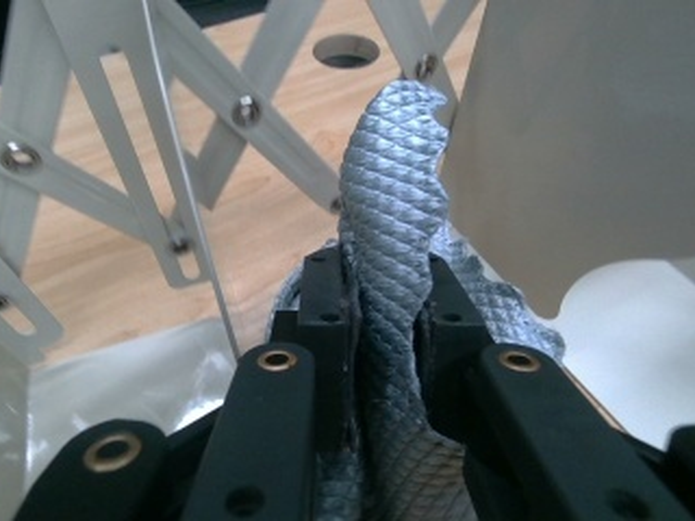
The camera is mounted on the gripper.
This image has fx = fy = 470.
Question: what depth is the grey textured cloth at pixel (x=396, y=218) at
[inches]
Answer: 3.5in

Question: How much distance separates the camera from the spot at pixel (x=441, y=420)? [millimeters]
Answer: 79mm

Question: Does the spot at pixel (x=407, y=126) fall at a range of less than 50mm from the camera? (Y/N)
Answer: N

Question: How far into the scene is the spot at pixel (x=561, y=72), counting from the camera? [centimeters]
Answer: 14.1cm

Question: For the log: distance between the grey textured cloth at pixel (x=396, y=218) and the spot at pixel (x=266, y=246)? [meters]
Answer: 0.157m

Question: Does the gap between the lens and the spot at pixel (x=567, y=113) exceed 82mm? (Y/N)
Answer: Y

